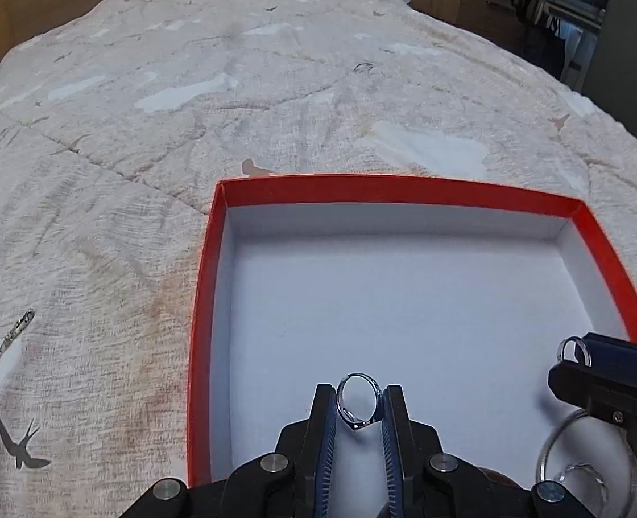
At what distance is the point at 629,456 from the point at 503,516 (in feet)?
0.462

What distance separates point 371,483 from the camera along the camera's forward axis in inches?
4.26

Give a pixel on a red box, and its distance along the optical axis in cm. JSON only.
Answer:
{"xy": [202, 328], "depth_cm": 11.4}

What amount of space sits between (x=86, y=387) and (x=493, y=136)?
345 millimetres

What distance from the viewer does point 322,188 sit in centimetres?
15.7

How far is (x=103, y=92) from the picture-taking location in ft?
1.220

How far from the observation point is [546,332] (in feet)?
0.498

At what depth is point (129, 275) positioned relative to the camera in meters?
0.161

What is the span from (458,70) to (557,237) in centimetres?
33.2

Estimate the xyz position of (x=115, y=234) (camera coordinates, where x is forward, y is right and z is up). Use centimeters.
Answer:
(18.3, -12.0, 1.8)

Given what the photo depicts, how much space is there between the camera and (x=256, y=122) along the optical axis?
28.0 cm

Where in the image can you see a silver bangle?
[547,449]

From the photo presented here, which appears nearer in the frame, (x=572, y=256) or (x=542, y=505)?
(x=542, y=505)

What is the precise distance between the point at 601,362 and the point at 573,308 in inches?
2.59

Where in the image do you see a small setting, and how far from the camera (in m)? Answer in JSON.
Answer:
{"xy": [358, 408], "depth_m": 0.127}

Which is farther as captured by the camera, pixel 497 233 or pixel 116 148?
pixel 116 148

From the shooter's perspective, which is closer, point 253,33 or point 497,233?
point 497,233

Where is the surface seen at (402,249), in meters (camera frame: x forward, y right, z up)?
(0.178, 0.044, 0.006)

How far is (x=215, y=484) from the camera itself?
2.80 inches

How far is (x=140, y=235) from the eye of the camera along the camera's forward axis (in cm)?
18.1
